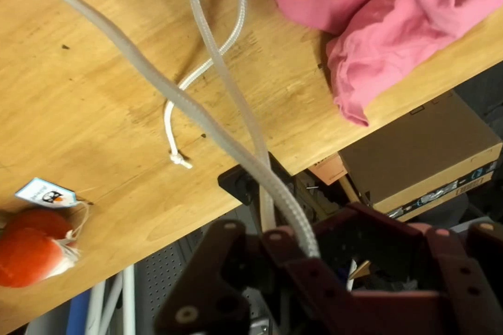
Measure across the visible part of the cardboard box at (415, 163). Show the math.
Physical size: about 34.3 cm
Opposite edges: (360, 193), (487, 126)
Apparent size = sqrt((487 - 360)^2 + (193 - 126)^2) = 144 px
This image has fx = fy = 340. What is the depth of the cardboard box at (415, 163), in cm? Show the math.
Distance = focal length * physical size / apparent size = 340 * 34.3 / 144 = 81.0 cm
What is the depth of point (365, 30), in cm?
28.1
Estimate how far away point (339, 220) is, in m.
0.136
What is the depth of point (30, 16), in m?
0.226
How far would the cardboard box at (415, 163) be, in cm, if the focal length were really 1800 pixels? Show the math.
Distance = focal length * physical size / apparent size = 1800 * 34.3 / 144 = 428.7 cm
